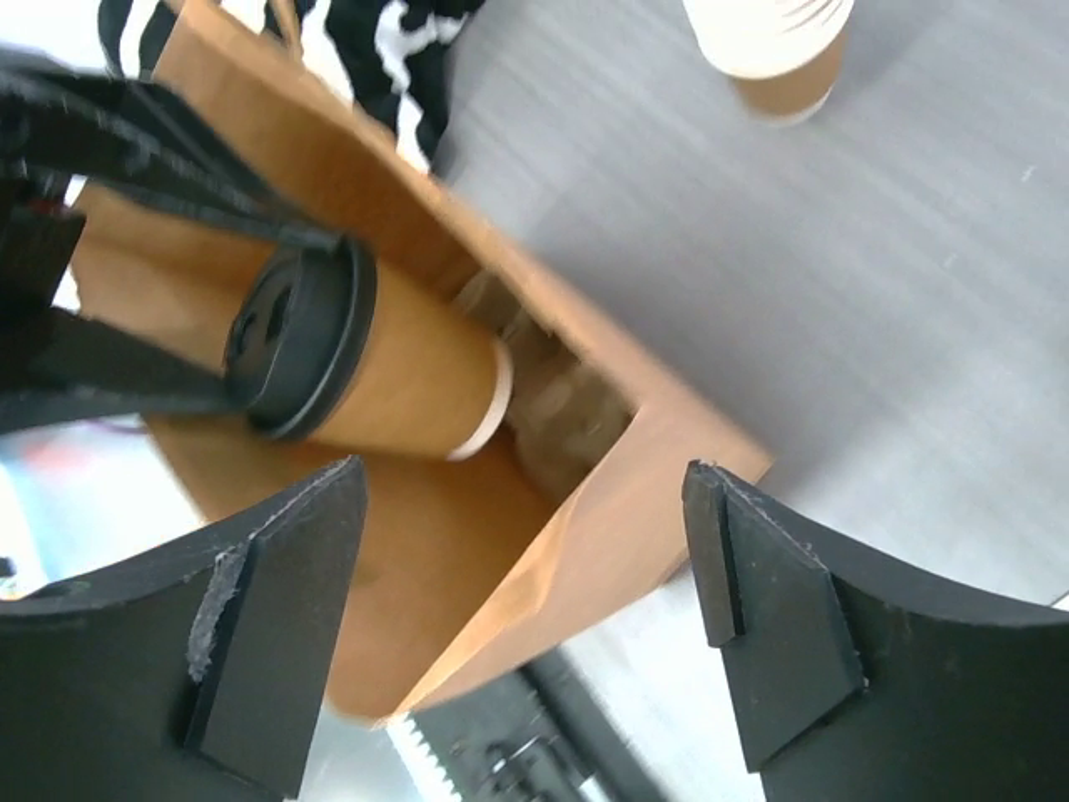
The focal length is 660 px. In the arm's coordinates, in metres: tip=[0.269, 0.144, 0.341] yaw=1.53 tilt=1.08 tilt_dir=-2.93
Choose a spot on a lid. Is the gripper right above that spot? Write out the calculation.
Lid: at (298, 333)
Where the gripper would land: (730, 494)
Error right in the image ≈ -0.103 m
Error up in the image ≈ 0.052 m
Image right, in the arm's axes = (cos(yaw), sin(yaw)) = (cos(1.53), sin(1.53)) = (0.041, 0.999)
Image up, in the arm's axes = (-sin(yaw), cos(yaw)) = (-0.999, 0.041)
Move = error right × image right + error up × image up = -0.103 × (0.041, 0.999) + 0.052 × (-0.999, 0.041) = (-0.056, -0.101) m
Goal = tip + move = (0.269, 0.144) + (-0.056, -0.101) = (0.213, 0.043) m
Distance to move = √((-0.056)² + (-0.101)²) = 0.115 m
Lined up (within 0.02 m)? 0.115 ≥ 0.02, so no
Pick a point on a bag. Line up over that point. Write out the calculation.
Bag: at (431, 588)
Where the gripper would land: (730, 494)
Error right in the image ≈ -0.086 m
Error up in the image ≈ -0.041 m
Image right, in the arm's axes = (cos(yaw), sin(yaw)) = (cos(1.53), sin(1.53)) = (0.041, 0.999)
Image up, in the arm's axes = (-sin(yaw), cos(yaw)) = (-0.999, 0.041)
Move = error right × image right + error up × image up = -0.086 × (0.041, 0.999) + (-0.041) × (-0.999, 0.041) = (0.037, -0.088) m
Goal = tip + move = (0.269, 0.144) + (0.037, -0.088) = (0.306, 0.056) m
Distance to move = √(0.037² + (-0.088)²) = 0.095 m
Already lined up (within 0.02 m)? 0.095 ≥ 0.02, so no
